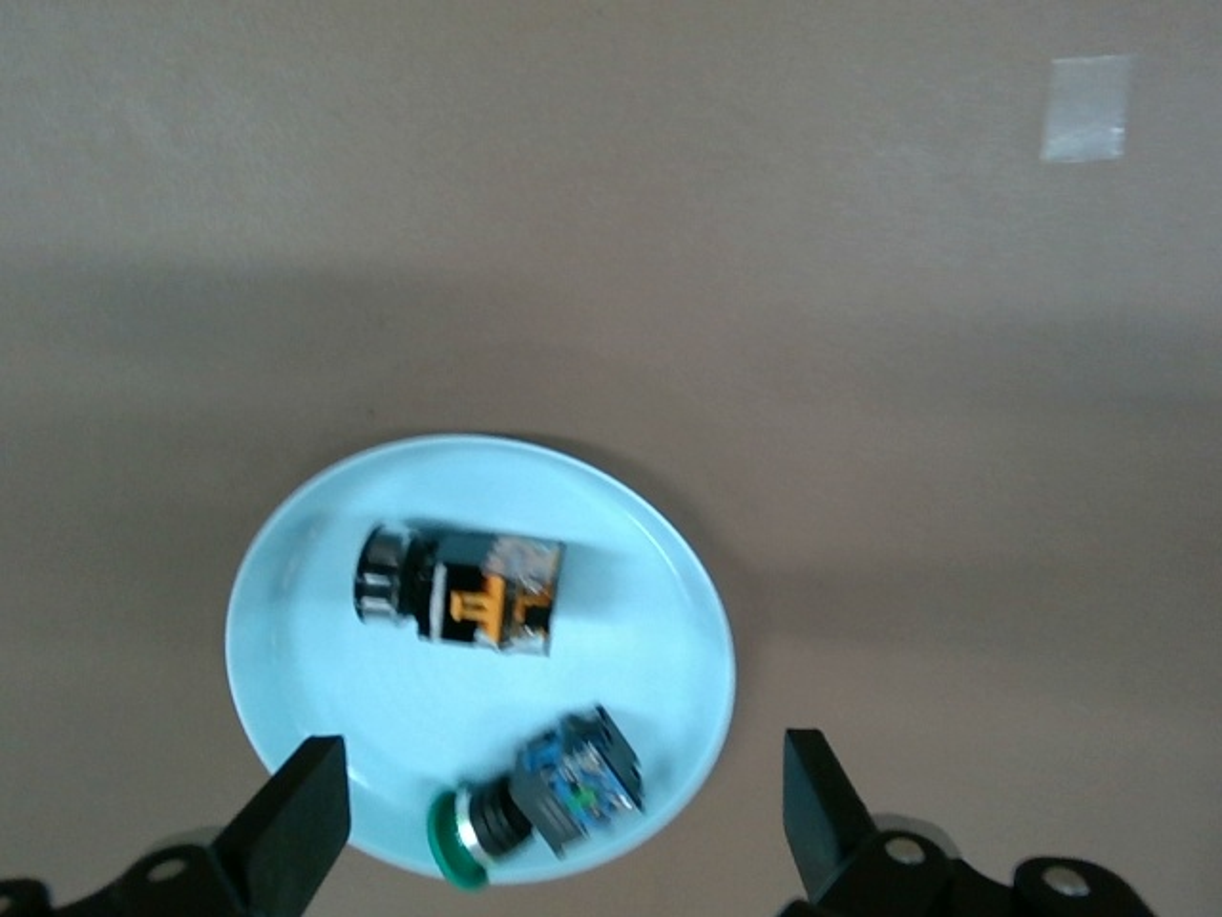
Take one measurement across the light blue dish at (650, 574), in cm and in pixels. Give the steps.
Actual span ≈ 18.3 cm
Edge pixels: (299, 491), (664, 824)
Span in pixels = √((664 - 299)² + (824 - 491)²) = 494 px
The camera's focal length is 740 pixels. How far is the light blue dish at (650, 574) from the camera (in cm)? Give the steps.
Depth = focal length × actual span / span in pixels = 740 × 18.3 / 494 = 27.4 cm
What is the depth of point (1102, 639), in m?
0.283
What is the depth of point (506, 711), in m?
0.292
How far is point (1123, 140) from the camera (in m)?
0.233
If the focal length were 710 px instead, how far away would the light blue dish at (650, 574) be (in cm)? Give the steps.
Depth = focal length × actual span / span in pixels = 710 × 18.3 / 494 = 26.3 cm
